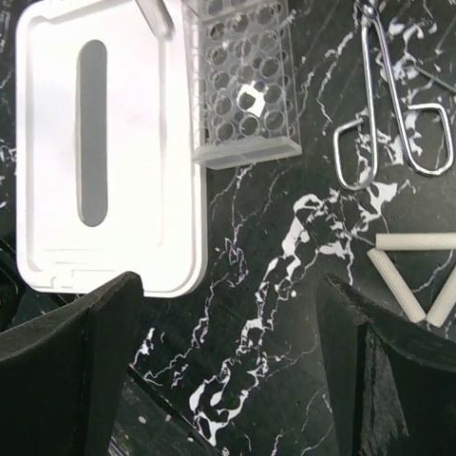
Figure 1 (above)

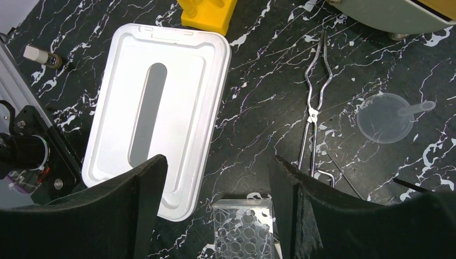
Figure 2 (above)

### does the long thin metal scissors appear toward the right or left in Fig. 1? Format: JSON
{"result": "right"}

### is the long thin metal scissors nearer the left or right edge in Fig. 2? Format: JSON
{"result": "right"}

